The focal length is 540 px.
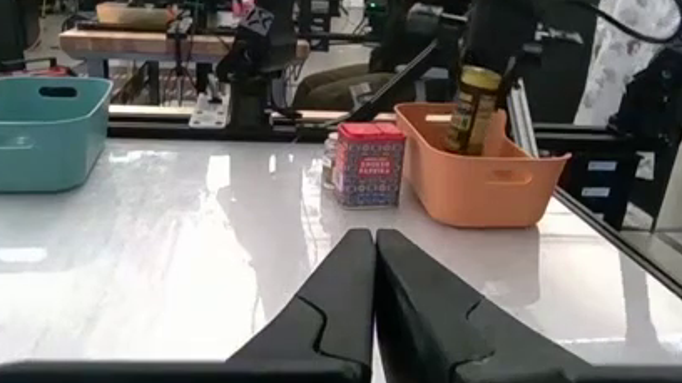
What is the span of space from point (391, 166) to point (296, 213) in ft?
0.360

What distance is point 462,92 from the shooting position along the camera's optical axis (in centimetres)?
57.7

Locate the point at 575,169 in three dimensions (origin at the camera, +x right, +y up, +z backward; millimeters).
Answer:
(365, 34, -849)

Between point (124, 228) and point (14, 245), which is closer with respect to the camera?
point (14, 245)

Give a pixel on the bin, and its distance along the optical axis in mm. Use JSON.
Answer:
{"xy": [478, 174], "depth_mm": 514}

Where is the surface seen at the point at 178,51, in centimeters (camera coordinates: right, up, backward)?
(-52.9, 45.5, -172.0)

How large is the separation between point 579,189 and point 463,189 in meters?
0.426

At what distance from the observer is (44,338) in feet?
1.157

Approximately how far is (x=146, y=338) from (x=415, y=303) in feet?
1.078

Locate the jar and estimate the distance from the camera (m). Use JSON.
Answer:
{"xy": [473, 107], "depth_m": 0.576}

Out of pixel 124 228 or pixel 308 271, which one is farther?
pixel 124 228

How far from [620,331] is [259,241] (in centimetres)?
29.9

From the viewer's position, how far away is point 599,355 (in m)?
0.382

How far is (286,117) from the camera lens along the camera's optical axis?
806 millimetres

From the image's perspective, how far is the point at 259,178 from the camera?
0.628m

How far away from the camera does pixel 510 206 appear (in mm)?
537

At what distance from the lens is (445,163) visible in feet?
1.686

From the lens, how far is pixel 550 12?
1.735ft

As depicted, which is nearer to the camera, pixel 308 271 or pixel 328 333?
pixel 328 333
